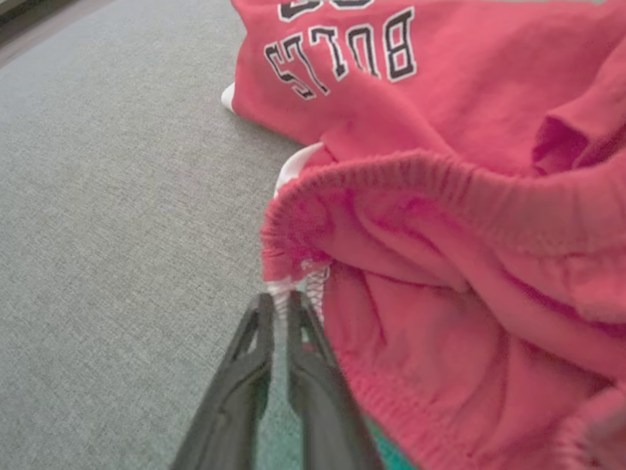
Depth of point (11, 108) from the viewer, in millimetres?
281
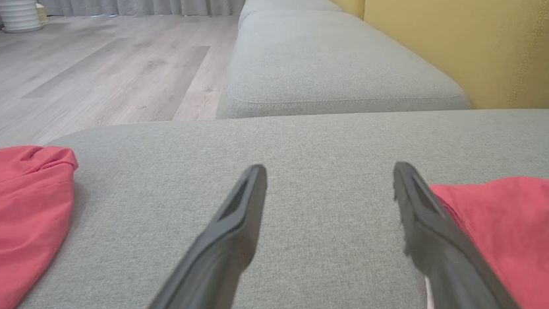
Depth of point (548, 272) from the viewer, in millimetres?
176
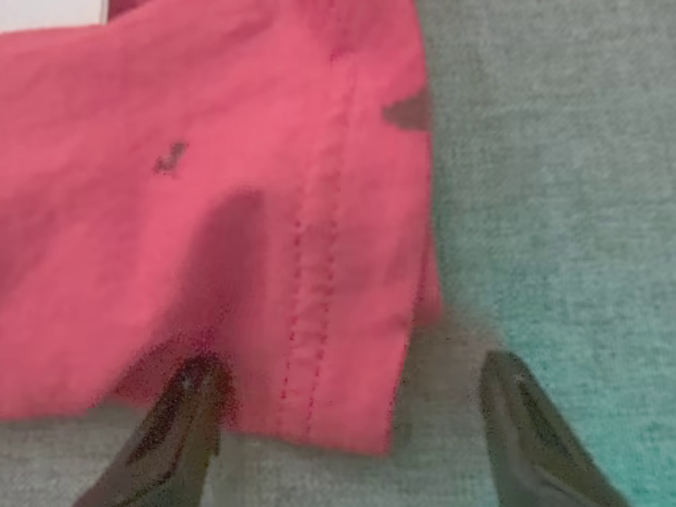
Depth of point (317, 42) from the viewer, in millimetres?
106
